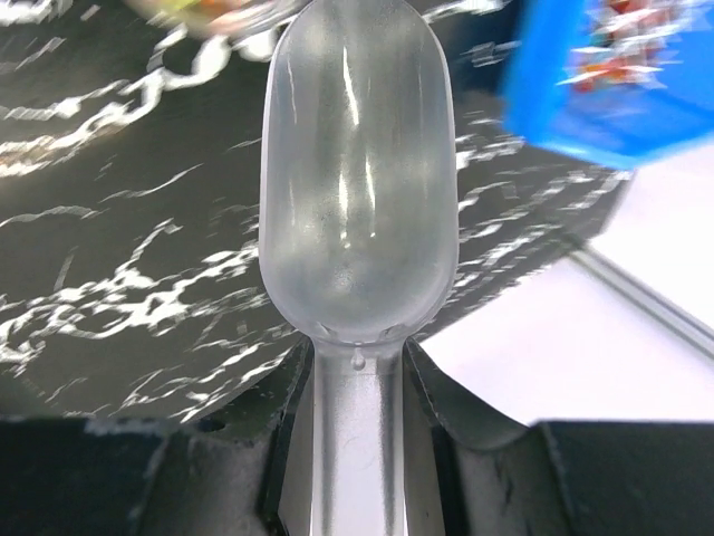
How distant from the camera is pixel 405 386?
118 millimetres

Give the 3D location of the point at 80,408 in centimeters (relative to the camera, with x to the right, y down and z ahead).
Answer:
(-20.7, 9.9, 31.8)

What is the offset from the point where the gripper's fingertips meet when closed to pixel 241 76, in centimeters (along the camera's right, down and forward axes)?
(-6.3, -12.5, 8.4)

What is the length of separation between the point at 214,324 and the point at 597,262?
612 mm

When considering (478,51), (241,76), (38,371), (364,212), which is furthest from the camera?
(478,51)

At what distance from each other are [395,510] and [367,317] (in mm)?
53

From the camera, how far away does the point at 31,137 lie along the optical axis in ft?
0.65

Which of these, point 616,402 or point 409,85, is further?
point 616,402

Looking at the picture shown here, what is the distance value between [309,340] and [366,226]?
3.6 cm

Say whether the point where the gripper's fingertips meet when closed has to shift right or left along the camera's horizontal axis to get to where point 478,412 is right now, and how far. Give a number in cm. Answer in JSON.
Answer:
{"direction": "right", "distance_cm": 2.1}

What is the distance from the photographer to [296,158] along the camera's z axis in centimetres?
12.0

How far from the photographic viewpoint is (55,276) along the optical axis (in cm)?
24.6

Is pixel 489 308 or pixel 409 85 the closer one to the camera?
pixel 409 85

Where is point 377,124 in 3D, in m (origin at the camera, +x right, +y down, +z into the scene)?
(0.004, -0.041, 0.121)

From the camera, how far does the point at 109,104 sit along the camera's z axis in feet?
0.68

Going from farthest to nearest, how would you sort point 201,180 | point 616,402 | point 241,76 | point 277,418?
point 616,402 > point 201,180 > point 241,76 > point 277,418

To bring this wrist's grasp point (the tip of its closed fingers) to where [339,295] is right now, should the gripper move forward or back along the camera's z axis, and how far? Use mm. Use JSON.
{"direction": "back", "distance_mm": 32}

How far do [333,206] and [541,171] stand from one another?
1.342ft

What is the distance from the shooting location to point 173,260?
283mm

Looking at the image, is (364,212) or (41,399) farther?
(41,399)

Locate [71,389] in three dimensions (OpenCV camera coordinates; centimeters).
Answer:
(-20.3, 8.2, 30.3)

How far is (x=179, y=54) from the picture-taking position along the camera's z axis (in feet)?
0.69

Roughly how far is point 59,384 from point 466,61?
36.3 centimetres

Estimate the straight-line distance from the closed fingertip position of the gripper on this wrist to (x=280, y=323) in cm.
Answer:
24.6

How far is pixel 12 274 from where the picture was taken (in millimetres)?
232

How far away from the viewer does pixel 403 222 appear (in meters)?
0.12

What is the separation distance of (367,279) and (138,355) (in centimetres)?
26.5
